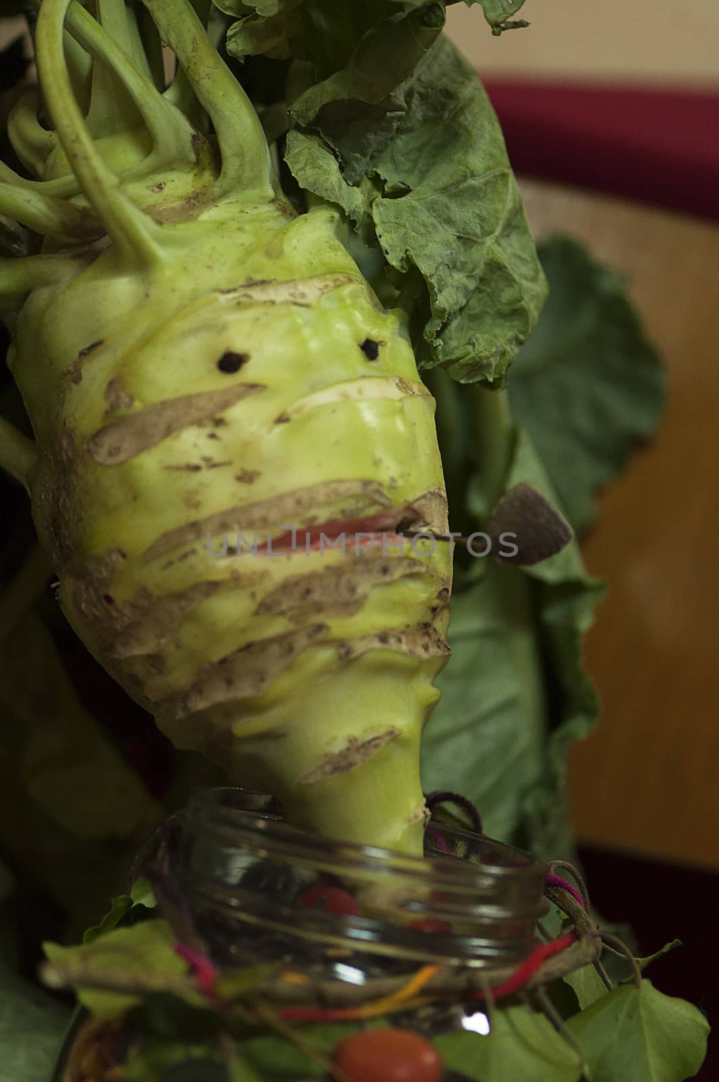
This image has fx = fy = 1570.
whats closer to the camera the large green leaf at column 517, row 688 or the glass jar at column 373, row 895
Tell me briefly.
The glass jar, I think.
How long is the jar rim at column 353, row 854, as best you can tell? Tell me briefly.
About 7.0 centimetres.
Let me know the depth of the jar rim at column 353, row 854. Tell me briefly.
Roughly 29.2 centimetres.
